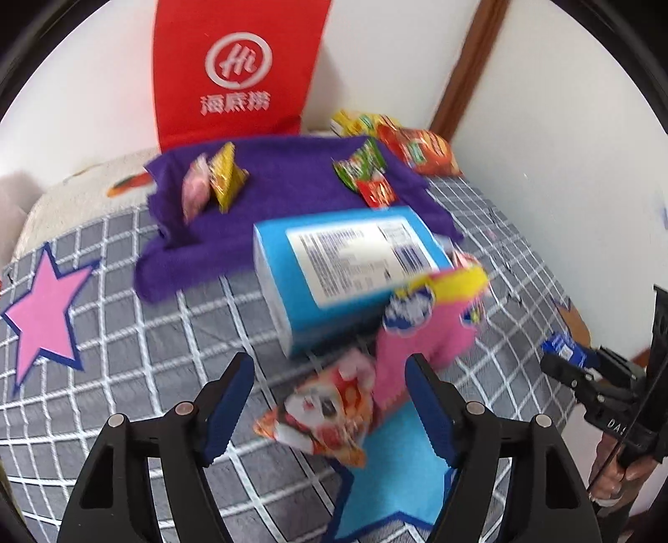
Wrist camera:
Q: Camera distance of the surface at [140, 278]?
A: Roughly 173 mm
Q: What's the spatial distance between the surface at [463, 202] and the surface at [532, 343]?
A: Roughly 285 mm
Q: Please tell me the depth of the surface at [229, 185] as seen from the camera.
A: Roughly 237 mm
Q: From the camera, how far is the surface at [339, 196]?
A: Roughly 313 mm
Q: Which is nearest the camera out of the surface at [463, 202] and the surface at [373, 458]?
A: The surface at [373, 458]
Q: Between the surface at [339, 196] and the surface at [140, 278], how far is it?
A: Roughly 247 mm
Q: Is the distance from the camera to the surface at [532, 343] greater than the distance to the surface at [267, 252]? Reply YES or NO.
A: YES
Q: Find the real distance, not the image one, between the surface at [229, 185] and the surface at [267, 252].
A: Roughly 123 mm
